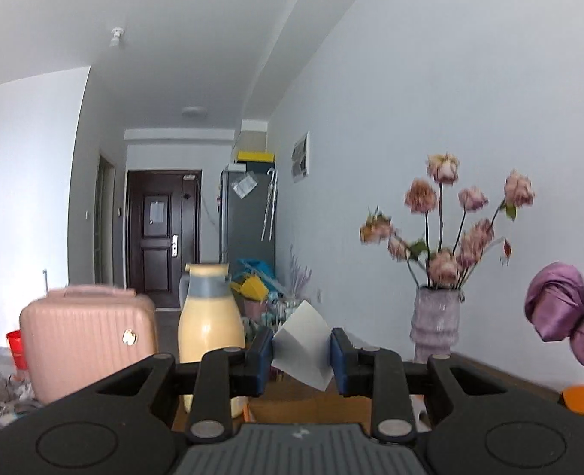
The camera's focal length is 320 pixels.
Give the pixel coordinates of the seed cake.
No seed cake in view, so I can't say.

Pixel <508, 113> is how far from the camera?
I'd say 0.71 metres.

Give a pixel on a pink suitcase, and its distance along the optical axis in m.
<86, 339>, 0.49 metres

